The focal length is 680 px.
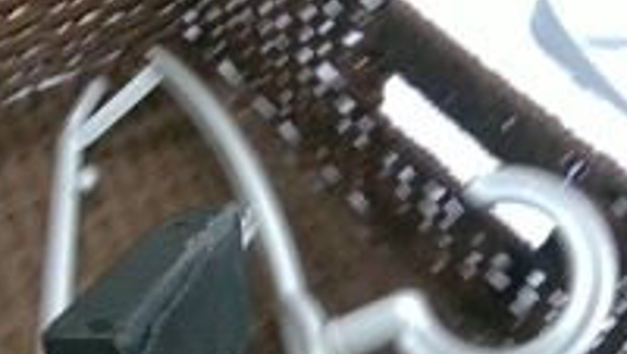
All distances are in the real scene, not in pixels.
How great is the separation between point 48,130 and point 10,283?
0.079 metres

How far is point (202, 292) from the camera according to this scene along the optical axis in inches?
3.32

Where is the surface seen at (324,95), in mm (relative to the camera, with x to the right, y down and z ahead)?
(6, -33, 278)

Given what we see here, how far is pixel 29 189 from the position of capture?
0.996ft

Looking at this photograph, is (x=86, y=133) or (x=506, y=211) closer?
(x=506, y=211)

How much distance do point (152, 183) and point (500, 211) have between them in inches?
6.12

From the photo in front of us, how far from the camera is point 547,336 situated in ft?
0.551

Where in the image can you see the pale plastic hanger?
[286, 292]

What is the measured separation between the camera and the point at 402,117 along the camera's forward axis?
241 millimetres

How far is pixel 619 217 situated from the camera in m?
0.178

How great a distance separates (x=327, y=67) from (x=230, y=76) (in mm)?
84

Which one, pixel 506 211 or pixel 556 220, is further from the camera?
pixel 506 211

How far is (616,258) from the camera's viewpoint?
18.5 centimetres

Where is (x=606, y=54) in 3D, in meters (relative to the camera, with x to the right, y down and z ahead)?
(0.181, -0.076, 0.401)

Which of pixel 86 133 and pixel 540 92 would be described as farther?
pixel 540 92

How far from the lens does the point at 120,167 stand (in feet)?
1.022

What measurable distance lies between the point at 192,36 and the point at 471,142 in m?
0.185

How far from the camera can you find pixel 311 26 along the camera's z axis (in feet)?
0.865
